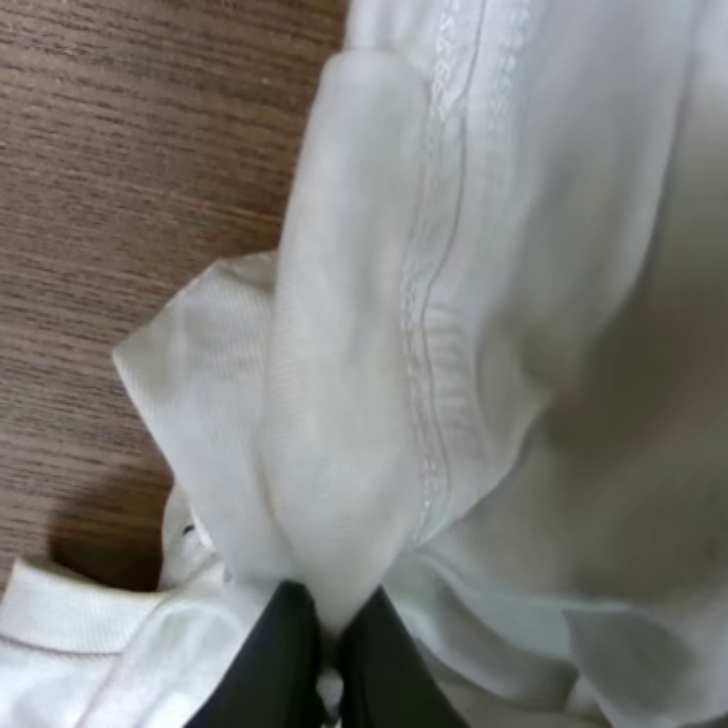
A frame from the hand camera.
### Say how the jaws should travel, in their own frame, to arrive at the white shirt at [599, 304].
Right 4.3 centimeters / up 3.5 centimeters / forward 2.9 centimeters.

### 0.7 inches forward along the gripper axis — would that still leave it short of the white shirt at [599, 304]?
Yes.

